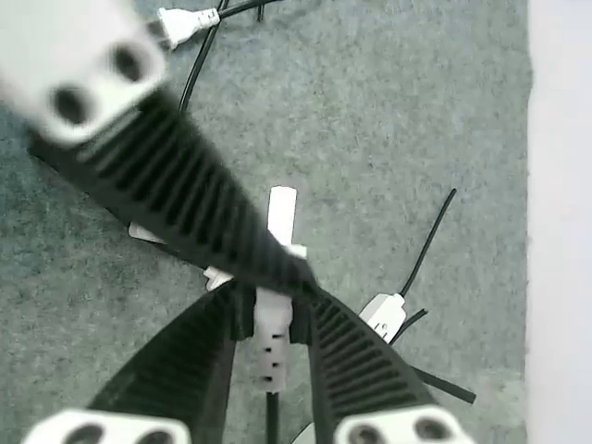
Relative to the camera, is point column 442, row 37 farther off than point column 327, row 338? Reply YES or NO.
YES
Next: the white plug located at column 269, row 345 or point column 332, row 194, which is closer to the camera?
the white plug located at column 269, row 345
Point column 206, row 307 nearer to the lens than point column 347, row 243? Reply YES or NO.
YES
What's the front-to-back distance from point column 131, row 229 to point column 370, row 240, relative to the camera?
10.1 cm
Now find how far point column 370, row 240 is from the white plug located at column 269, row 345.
25.5 cm
